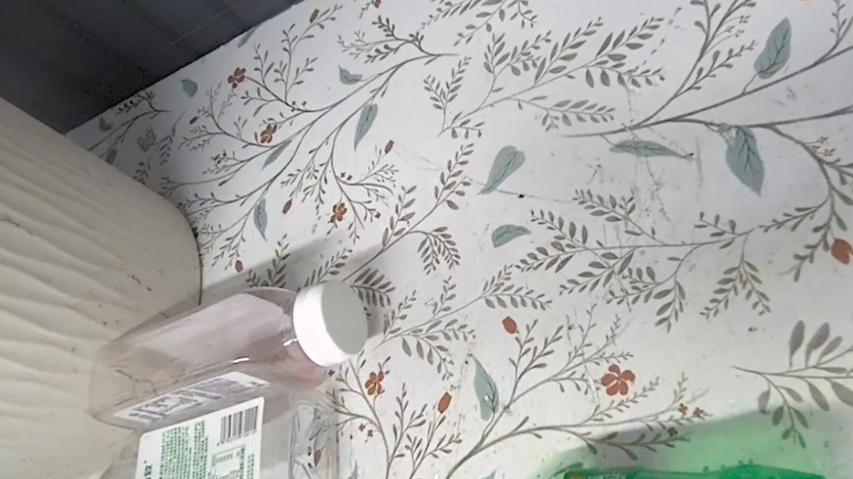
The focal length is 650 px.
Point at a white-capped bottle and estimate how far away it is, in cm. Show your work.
Location: (260, 337)
Endpoints: (90, 386), (365, 318)
Apparent size = sqrt((365 - 90)^2 + (386 - 318)^2) = 283 px
Real size ≈ 16.1 cm
Distance from the camera = focal length * real size / apparent size = 650 * 16.1 / 283 = 37.0 cm
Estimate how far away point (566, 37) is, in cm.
37.9
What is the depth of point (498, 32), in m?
0.405
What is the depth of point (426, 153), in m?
0.399
